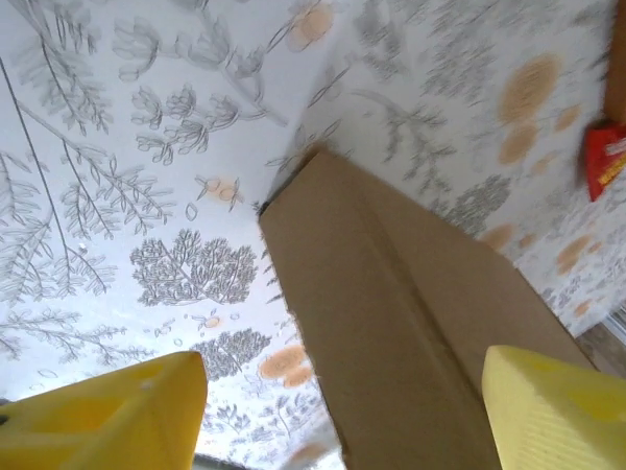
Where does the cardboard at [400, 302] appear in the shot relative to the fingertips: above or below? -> above
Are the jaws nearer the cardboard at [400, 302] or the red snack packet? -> cardboard
